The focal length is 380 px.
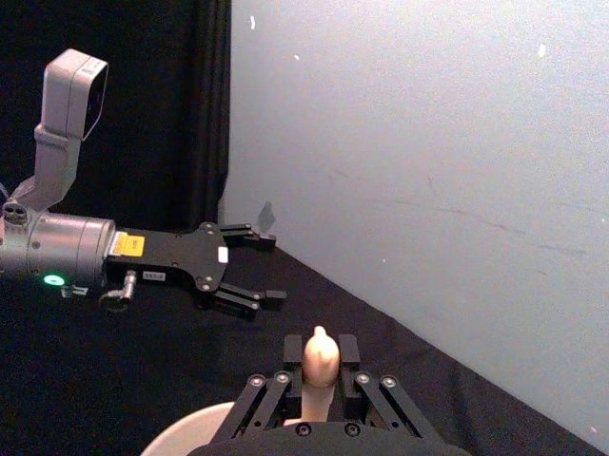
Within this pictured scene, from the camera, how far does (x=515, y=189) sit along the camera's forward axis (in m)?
0.40

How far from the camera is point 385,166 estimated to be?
1.780ft

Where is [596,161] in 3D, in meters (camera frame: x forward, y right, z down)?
(0.343, 0.271, -0.061)

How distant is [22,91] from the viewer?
0.72 meters

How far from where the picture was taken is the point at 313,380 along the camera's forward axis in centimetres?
14.7

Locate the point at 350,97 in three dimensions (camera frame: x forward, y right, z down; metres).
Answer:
(0.589, 0.076, -0.207)

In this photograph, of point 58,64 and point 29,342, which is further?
point 29,342

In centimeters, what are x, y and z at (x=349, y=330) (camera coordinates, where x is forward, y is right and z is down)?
(49.6, 6.3, 13.5)

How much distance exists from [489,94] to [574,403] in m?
0.33

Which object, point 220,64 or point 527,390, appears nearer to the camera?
point 527,390

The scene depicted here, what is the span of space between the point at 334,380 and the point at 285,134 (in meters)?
0.64

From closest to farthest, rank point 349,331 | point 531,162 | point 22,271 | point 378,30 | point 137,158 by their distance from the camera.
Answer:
1. point 22,271
2. point 531,162
3. point 349,331
4. point 378,30
5. point 137,158

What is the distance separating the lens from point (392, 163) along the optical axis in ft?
1.75

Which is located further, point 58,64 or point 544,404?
point 544,404

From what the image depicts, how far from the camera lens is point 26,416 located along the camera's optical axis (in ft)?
0.99

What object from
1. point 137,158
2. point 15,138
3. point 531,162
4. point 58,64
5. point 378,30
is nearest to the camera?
point 58,64

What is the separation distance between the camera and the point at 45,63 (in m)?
0.73

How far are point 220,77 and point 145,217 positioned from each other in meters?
0.38

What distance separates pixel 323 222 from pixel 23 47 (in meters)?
0.66

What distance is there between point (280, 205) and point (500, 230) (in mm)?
446

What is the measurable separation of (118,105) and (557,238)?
0.84m

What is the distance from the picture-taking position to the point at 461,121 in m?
0.45

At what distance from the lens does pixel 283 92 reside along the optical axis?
0.73 metres
